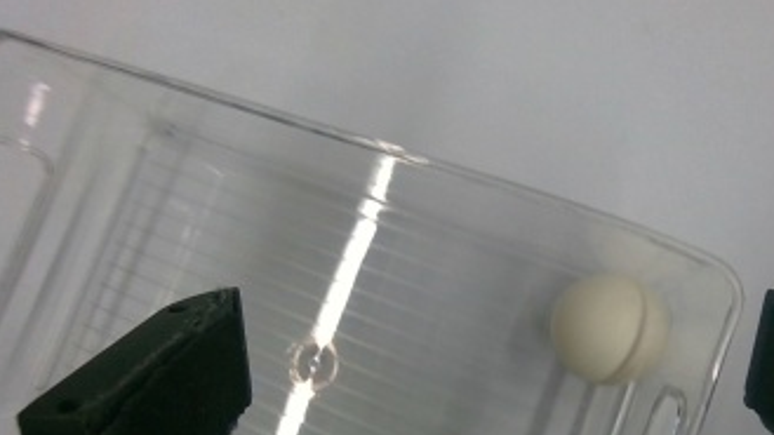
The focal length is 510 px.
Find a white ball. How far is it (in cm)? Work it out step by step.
Position in the image: (608, 328)
Edges: (551, 329), (666, 329)
Span in the image = 666 - 551 = 115 px
Actual span ≈ 3.9 cm
Distance = focal length * actual span / span in the image = 510 * 3.9 / 115 = 17.3 cm
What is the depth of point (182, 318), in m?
0.075
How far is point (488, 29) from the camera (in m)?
0.235
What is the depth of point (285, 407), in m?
0.227
